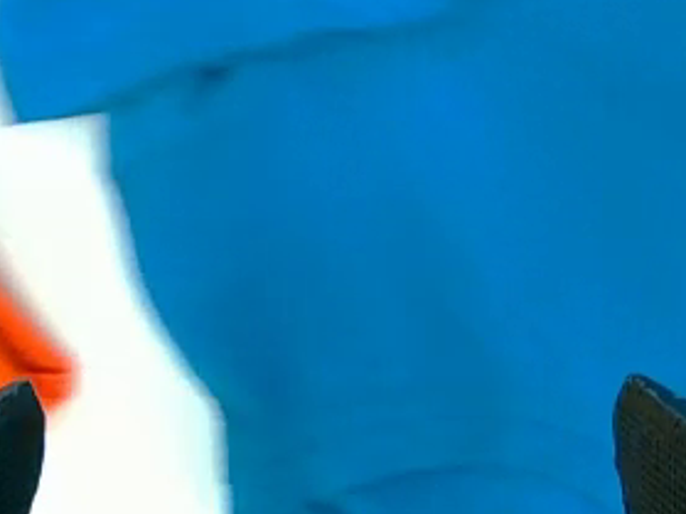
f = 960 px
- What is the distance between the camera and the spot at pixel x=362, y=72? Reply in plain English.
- It's roughly 29.4 centimetres from the lens.
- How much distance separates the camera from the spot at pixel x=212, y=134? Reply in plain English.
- About 31.0 centimetres.
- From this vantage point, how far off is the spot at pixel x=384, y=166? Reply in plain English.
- 29.1 centimetres from the camera.
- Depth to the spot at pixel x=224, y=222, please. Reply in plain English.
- Estimated at 30.8 centimetres.
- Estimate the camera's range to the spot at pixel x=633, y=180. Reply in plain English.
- About 26.6 centimetres.
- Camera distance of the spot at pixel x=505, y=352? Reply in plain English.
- About 27.5 centimetres.
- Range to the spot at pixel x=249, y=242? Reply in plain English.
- Roughly 30.5 centimetres from the viewpoint.
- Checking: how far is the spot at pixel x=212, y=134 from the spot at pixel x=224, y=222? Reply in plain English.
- Approximately 2.9 centimetres.
